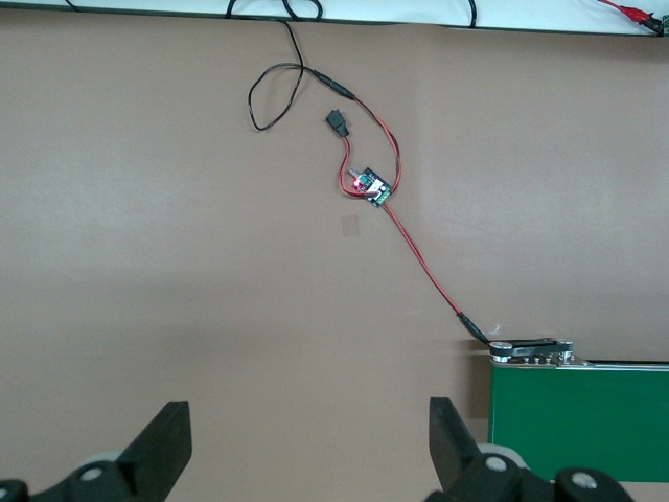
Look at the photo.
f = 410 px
Operator: How far is point x=413, y=234 from where the picture was taken?
Robot: ~57.9 cm
Operator: Tell me the distance from the viewpoint to point x=67, y=195.
Robot: ~57.1 cm
Operator: Where along the depth axis is point x=535, y=268, counting from the camera?
Robot: ~58.3 cm
Operator: In this picture, how far from the camera is point x=626, y=121?
Robot: ~57.4 cm
Operator: If you stretched a string from point x=543, y=388 straight to point x=508, y=244, how long would it be?
Robot: ~19.9 cm
Operator: Point x=543, y=388 — depth?
Robot: ~52.3 cm
Operator: how far apart point x=626, y=121 and point x=535, y=268
Robot: ~24.5 cm
